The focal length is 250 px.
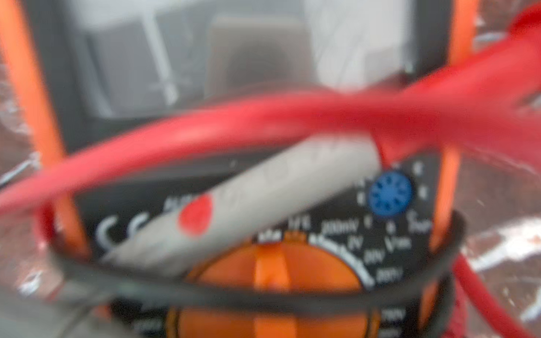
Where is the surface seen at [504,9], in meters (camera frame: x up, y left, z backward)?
(0.046, -0.072, -0.071)

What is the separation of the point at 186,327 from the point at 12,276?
0.405 ft

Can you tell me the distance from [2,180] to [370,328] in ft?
0.478

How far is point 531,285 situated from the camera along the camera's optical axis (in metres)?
0.107

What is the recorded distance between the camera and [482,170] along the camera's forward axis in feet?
0.297

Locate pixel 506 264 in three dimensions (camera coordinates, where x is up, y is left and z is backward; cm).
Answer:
(-3.7, -10.0, -10.5)

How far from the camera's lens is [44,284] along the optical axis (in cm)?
12.6

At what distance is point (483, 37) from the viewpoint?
7.4 centimetres

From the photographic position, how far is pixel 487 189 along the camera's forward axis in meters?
0.093

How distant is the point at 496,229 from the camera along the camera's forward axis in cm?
9.9

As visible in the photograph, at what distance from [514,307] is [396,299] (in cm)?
11.1

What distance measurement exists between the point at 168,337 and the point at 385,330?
51mm

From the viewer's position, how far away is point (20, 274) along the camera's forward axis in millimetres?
125

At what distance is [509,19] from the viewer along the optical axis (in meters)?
0.072
